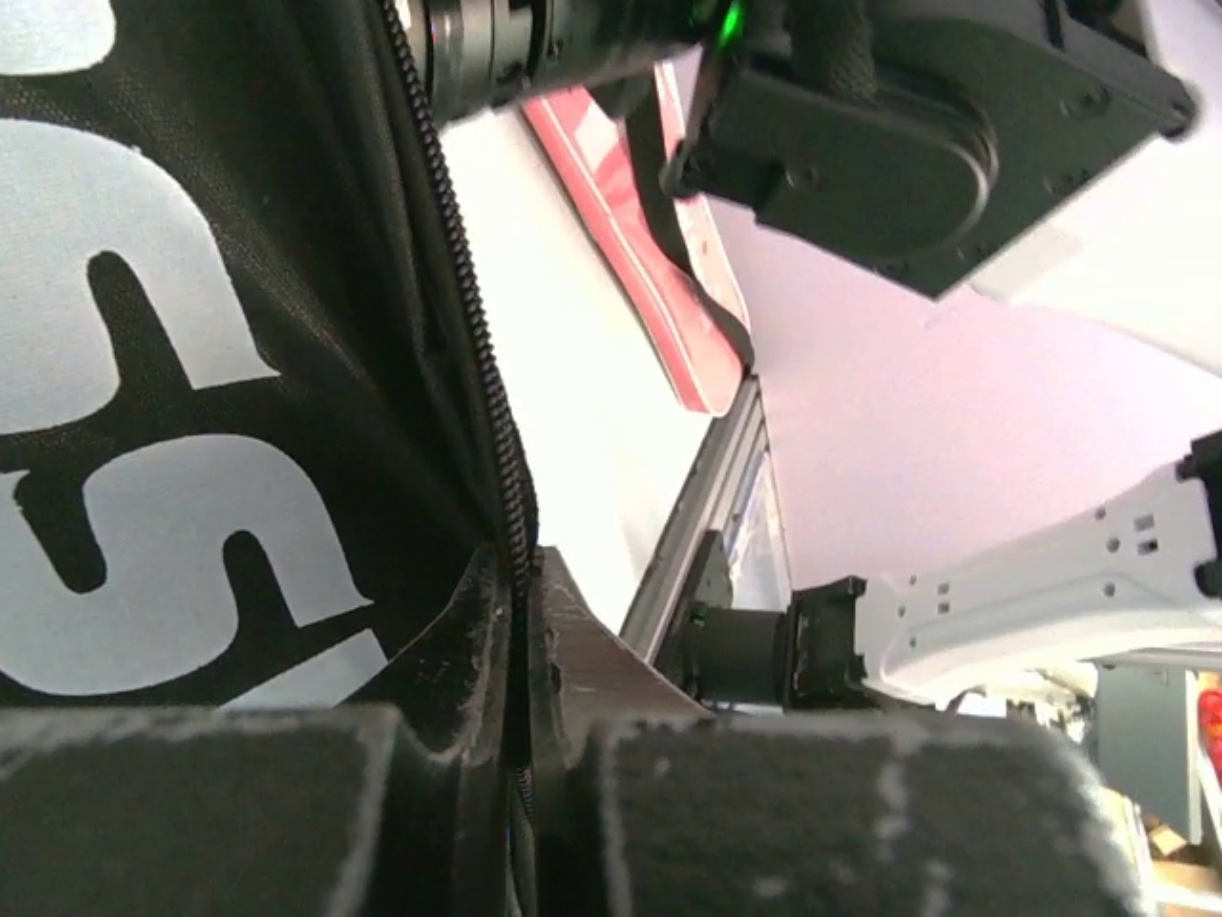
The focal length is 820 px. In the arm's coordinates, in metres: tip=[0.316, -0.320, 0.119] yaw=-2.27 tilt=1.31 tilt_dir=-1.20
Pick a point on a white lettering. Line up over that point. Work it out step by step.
White lettering: at (79, 209)
Going straight down, the gripper lands at: (118, 561)
Offset right in the image ≈ -0.057 m
Offset up in the image ≈ 0.055 m
Image right, in the arm's axes = (cos(yaw), sin(yaw)) = (cos(-2.27), sin(-2.27)) = (-0.644, -0.765)
Image up, in the arm's axes = (-sin(yaw), cos(yaw)) = (0.765, -0.644)
Move = offset right × image right + offset up × image up = -0.057 × (-0.644, -0.765) + 0.055 × (0.765, -0.644) = (0.079, 0.008) m
Target = tip + move = (0.316, -0.320) + (0.079, 0.008) = (0.395, -0.312) m
Length of the move = √(0.079² + 0.008²) = 0.079 m
Lined up before the move (within 0.02 m)? 0.079 ≥ 0.02, so no
